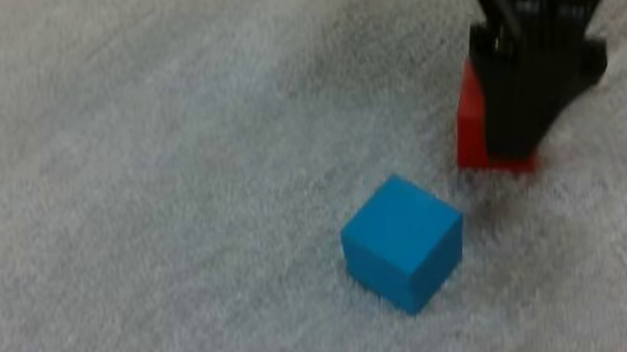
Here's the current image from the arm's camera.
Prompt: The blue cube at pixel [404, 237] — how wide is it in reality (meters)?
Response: 0.054 m

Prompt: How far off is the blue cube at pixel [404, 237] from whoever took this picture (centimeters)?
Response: 34.2 cm

